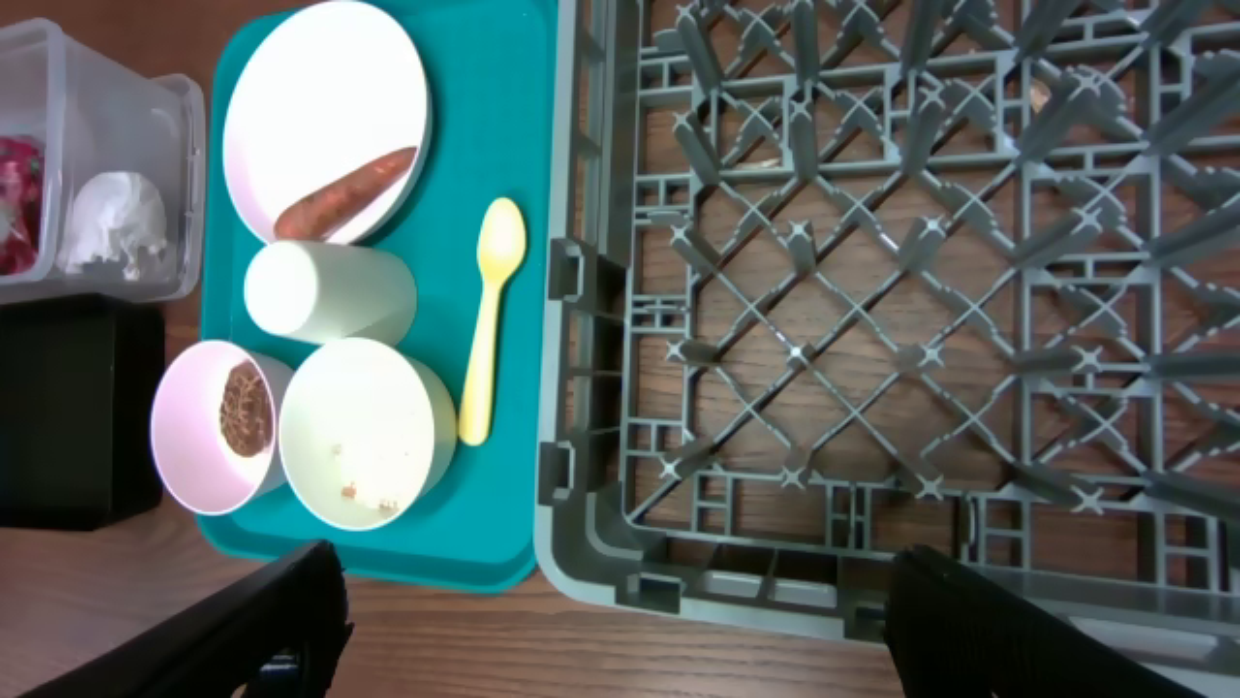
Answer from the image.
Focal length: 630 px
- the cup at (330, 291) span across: 5.9 centimeters
